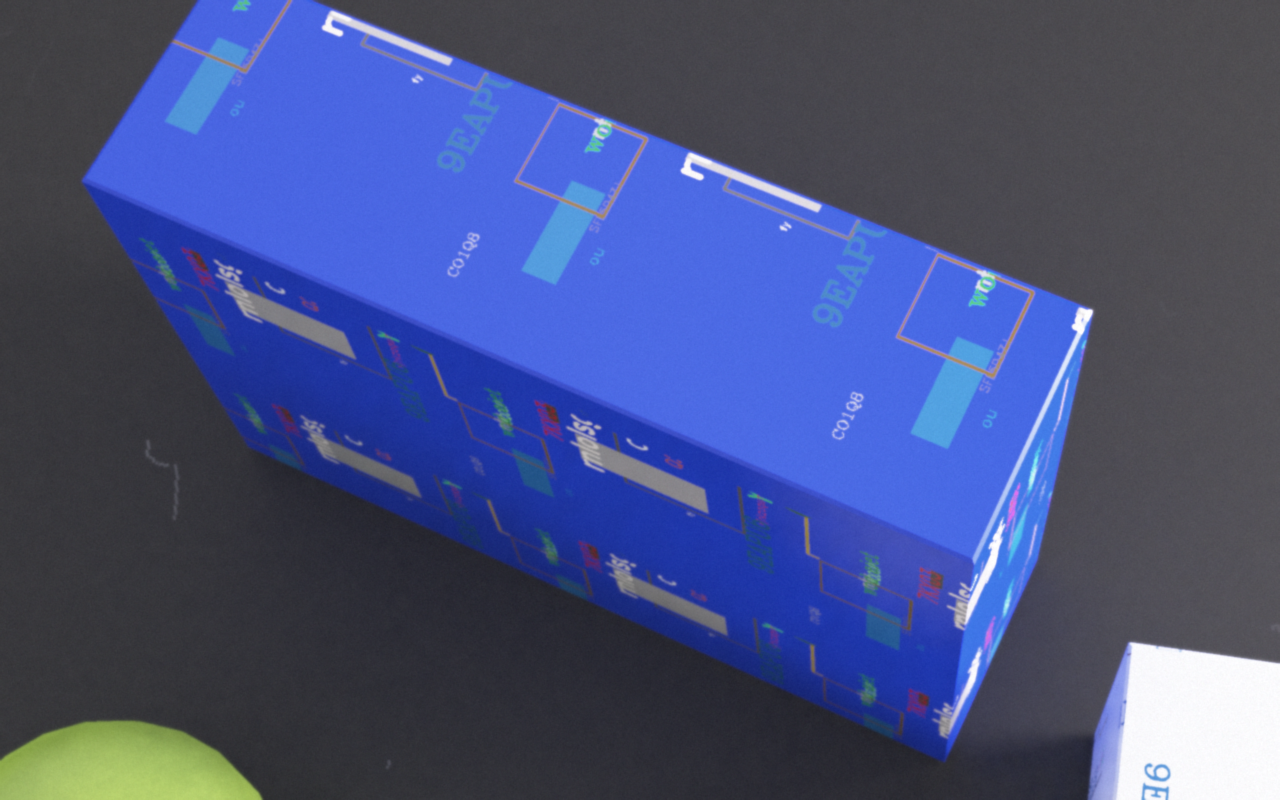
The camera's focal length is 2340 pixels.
The photo places the spot at pixel (927, 382) at a depth of 461 mm.
From the box at (602, 355) to the spot at pixel (560, 94) it is 216 mm.
The box at (602, 355) is at a depth of 469 mm.
In this image, the depth of the spot at pixel (1067, 748) is roughly 585 mm.
Out of the spot at pixel (672, 570) and the spot at pixel (800, 30), closest to the camera is the spot at pixel (672, 570).
The distance from the camera to the spot at pixel (560, 94) is 671 mm.
The spot at pixel (550, 248) is at a depth of 480 mm.
The real-world distance between the spot at pixel (310, 507) and the spot at pixel (1067, 748) is approximately 208 mm.
